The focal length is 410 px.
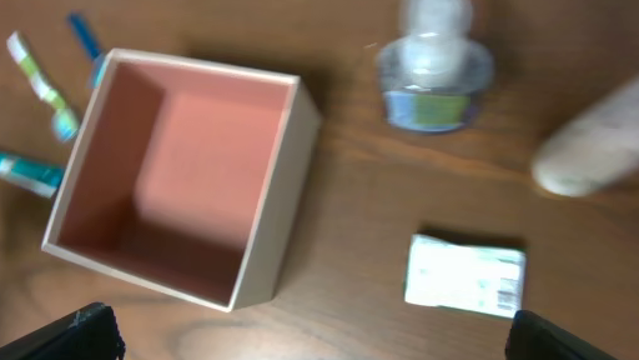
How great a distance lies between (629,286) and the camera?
327mm

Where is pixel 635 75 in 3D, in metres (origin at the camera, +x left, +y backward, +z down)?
(-0.274, -0.359, -0.090)

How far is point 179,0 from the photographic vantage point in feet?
1.591

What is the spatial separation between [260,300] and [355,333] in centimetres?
9.1

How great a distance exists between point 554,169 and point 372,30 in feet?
0.736

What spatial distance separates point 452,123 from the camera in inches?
13.82

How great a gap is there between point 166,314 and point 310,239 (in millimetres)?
169

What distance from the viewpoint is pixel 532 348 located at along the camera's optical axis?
8.5 centimetres

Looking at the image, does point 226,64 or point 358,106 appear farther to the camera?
point 226,64

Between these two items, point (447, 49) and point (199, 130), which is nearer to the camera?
point (447, 49)

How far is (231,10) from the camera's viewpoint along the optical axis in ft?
1.527

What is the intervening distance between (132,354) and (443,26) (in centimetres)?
41.1

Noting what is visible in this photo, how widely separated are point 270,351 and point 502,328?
0.678 ft

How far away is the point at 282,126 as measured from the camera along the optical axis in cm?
31.9

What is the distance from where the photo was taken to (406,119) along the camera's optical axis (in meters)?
0.350

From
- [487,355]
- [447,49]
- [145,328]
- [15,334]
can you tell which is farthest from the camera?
[15,334]

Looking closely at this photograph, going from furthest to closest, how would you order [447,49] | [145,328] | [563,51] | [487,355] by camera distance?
[145,328]
[563,51]
[487,355]
[447,49]

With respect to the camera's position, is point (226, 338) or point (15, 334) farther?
point (15, 334)

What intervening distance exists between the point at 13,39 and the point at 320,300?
0.534 meters

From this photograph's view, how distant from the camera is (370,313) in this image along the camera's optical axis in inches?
14.33

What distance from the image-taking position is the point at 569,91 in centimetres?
36.8

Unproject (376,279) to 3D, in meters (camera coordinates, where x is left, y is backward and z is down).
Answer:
(-0.052, -0.369, 0.091)

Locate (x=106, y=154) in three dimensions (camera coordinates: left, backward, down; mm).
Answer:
(211, -393, -25)
